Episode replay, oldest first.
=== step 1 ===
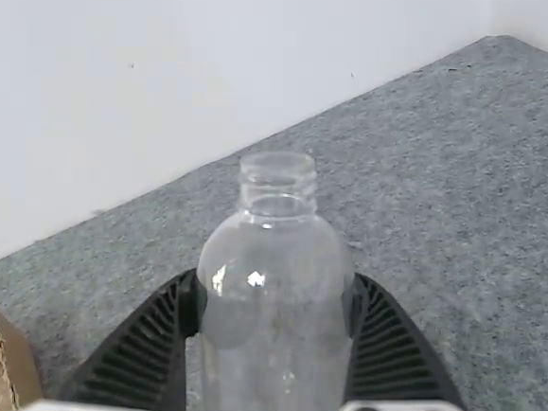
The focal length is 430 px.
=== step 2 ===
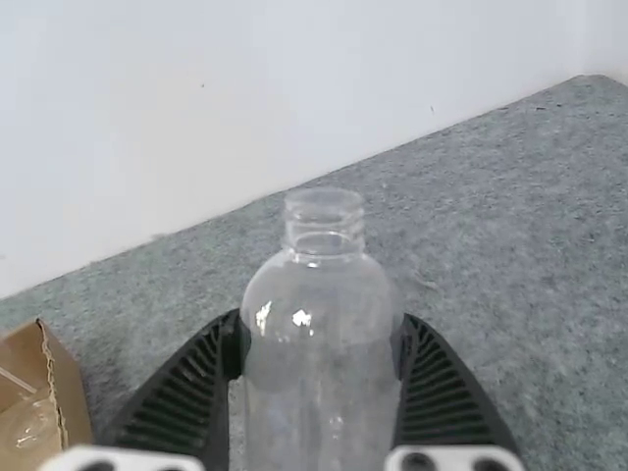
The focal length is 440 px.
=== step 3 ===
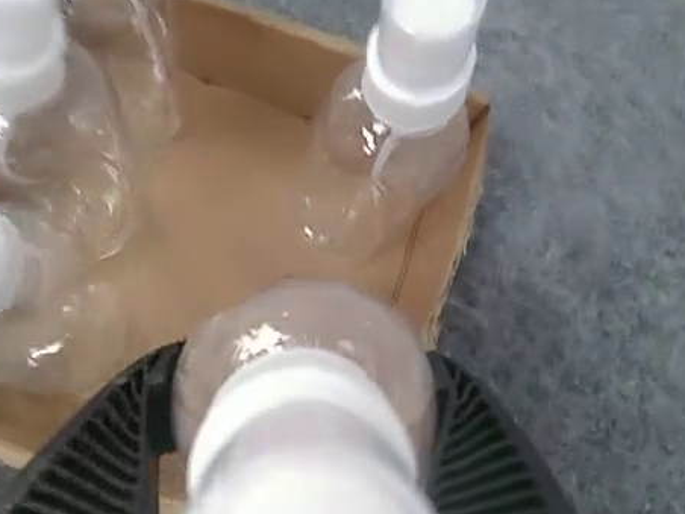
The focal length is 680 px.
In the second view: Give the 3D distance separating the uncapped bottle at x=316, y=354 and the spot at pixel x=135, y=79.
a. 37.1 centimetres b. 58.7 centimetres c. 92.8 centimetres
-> a
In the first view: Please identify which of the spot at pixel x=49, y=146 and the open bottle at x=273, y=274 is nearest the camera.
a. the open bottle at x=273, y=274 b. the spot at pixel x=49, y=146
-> a
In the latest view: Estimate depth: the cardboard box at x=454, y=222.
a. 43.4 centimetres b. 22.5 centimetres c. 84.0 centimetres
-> b
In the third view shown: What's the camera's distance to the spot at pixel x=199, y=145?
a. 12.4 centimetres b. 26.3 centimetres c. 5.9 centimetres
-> b
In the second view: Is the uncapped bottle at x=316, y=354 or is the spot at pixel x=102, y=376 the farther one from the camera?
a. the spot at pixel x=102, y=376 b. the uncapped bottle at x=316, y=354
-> a
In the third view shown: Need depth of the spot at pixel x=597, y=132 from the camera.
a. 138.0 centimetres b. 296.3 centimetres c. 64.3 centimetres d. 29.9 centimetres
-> d
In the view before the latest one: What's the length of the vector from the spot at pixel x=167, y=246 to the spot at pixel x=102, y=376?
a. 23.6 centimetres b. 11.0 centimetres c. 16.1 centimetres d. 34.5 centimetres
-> c
